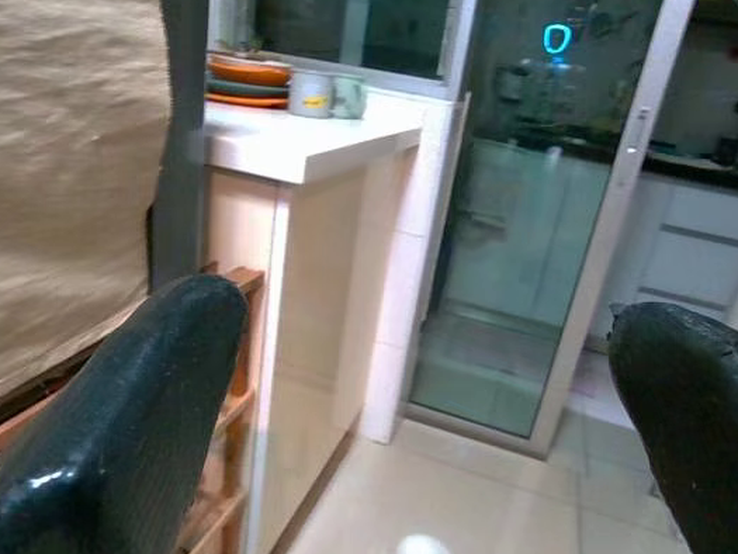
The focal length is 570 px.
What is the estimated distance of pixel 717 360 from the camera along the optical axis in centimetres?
7.4

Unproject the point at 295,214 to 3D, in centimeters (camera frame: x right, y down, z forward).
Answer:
(-9.3, -8.0, 73.2)

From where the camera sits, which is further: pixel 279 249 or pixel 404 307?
pixel 404 307

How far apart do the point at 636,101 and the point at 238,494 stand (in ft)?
3.328

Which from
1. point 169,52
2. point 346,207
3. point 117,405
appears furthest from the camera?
point 346,207

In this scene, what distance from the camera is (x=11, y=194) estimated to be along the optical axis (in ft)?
1.223

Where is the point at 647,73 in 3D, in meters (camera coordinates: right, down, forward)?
(0.543, -0.396, 1.083)

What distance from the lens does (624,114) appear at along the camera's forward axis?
44.61 inches

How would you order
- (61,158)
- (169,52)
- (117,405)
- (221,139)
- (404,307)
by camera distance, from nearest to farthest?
(117,405) < (61,158) < (169,52) < (221,139) < (404,307)

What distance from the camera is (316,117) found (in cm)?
100.7

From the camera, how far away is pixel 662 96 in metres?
1.084

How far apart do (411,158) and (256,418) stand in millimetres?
586

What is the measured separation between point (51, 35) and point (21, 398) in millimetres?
260

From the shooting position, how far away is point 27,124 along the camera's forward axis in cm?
36.5

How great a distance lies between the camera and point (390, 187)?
1073mm

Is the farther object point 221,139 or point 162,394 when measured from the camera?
point 221,139

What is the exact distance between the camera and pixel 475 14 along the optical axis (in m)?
1.079

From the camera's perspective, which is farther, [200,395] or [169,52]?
[169,52]

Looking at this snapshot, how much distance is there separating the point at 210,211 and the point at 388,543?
0.751m

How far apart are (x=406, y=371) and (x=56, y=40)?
3.537ft

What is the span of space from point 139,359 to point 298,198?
66.5 centimetres

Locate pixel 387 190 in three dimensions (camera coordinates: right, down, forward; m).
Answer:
(0.035, -0.161, 1.057)

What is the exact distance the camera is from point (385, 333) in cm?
128.0
